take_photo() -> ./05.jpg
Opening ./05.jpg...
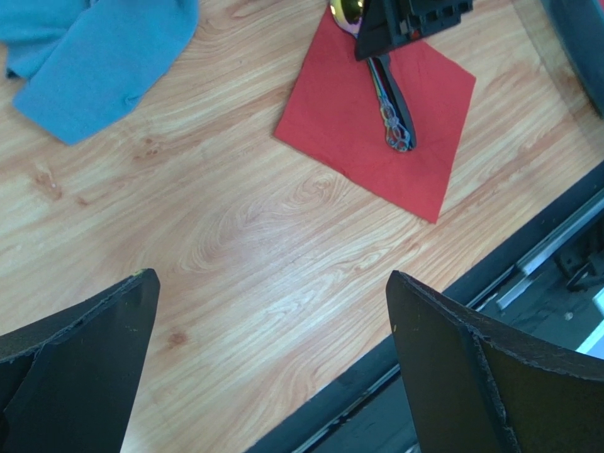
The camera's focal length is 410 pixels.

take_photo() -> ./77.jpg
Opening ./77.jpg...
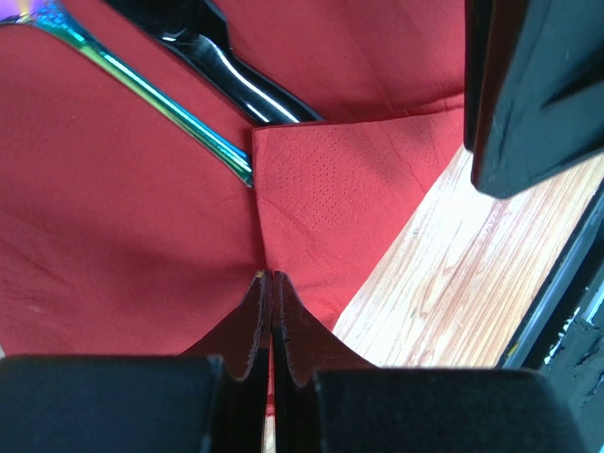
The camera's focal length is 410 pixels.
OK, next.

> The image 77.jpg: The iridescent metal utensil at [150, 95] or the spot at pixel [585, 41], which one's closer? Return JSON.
{"answer": "spot at pixel [585, 41]"}
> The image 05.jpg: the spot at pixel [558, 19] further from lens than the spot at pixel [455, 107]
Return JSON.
{"answer": true}
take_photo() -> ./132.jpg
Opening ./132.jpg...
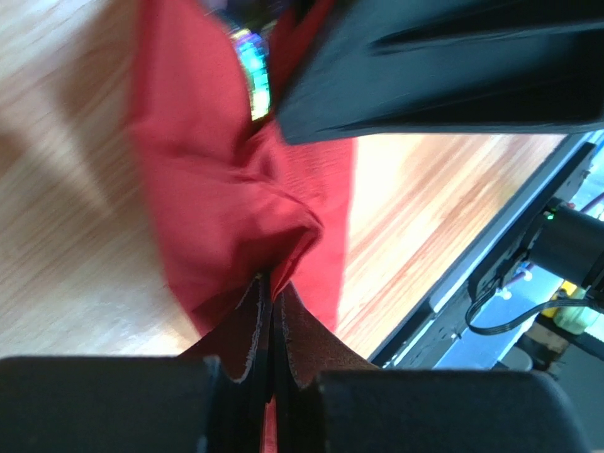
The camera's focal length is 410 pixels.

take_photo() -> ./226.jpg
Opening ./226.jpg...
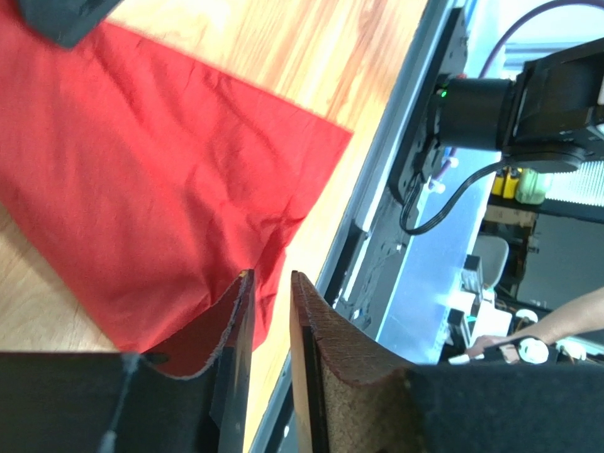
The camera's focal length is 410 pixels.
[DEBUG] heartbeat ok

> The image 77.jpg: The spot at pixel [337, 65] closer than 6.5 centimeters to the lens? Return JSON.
{"answer": false}
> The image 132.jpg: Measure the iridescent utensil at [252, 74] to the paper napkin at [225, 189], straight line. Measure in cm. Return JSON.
{"answer_cm": 3.3}
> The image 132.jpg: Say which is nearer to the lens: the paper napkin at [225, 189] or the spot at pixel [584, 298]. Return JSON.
{"answer": "paper napkin at [225, 189]"}
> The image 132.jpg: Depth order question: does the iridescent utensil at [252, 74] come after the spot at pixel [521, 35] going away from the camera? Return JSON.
{"answer": true}
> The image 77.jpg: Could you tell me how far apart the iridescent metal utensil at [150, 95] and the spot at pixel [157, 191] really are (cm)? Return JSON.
{"answer_cm": 3.0}
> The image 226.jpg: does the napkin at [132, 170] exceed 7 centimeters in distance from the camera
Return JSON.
{"answer": true}
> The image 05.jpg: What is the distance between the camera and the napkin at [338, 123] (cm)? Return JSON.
{"answer_cm": 42.8}
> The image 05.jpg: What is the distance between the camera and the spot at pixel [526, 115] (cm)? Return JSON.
{"answer_cm": 53.1}
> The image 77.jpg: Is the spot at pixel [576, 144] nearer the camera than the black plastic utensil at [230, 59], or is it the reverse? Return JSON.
{"answer": "spot at pixel [576, 144]"}
